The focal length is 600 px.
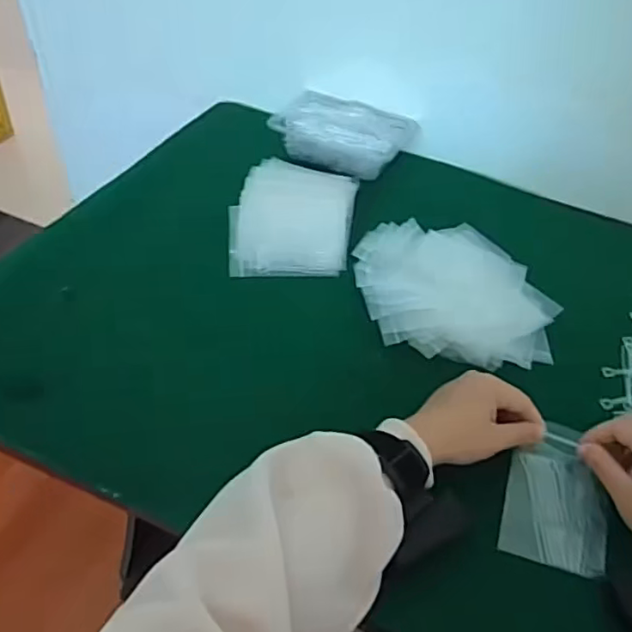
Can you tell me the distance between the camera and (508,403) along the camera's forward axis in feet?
1.620

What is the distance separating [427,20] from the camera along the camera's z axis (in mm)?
846

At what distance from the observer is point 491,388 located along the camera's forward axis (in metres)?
0.491

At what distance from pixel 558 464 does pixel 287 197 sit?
1.311ft

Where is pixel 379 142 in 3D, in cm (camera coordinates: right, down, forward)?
(8.5, -22.8, 78.3)

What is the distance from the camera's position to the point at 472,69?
83.9 centimetres

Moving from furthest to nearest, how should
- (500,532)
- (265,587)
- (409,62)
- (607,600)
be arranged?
(409,62), (500,532), (607,600), (265,587)

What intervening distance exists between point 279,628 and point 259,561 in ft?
0.132

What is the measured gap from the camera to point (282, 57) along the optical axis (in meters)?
0.931

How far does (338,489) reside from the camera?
1.405 feet

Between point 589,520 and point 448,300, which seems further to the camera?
point 448,300

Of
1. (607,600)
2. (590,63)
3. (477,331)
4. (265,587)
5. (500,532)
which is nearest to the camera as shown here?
(265,587)

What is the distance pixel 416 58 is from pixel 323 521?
703 mm

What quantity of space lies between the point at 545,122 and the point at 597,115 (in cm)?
6.6

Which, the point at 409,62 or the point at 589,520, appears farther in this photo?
the point at 409,62

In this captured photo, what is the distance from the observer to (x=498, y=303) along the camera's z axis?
645 mm

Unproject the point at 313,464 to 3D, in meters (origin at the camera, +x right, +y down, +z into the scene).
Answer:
(-0.001, 0.105, 0.426)

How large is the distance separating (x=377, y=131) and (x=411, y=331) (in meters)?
0.332

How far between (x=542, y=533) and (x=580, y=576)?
40 mm

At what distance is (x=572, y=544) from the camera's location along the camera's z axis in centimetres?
46.5

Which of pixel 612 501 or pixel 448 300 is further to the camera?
pixel 448 300

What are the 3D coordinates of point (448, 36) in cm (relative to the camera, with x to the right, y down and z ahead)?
(18.9, -39.9, 84.0)

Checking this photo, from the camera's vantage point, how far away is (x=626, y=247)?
0.792 metres
